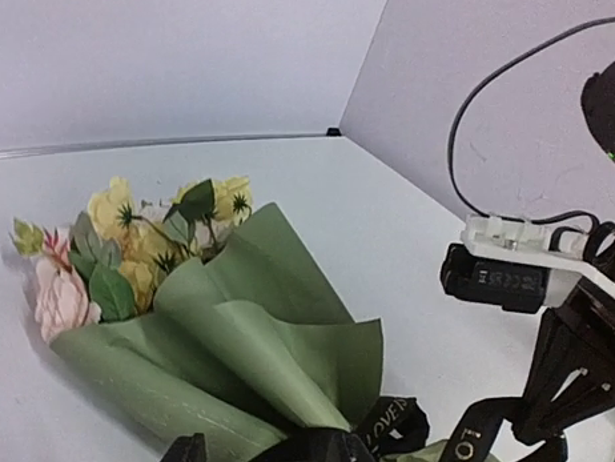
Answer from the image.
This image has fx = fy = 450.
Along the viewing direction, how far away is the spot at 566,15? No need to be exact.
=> Approximately 600mm.
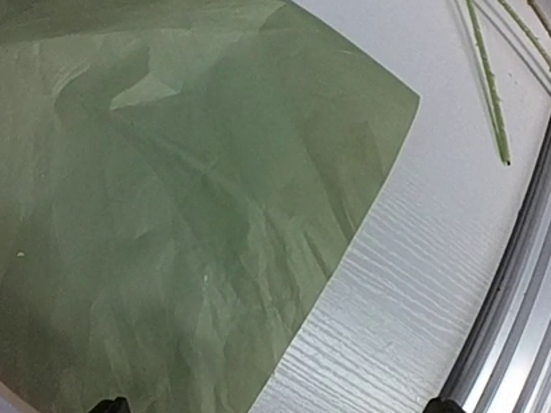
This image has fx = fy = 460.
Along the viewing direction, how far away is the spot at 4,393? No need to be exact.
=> Approximately 176mm.
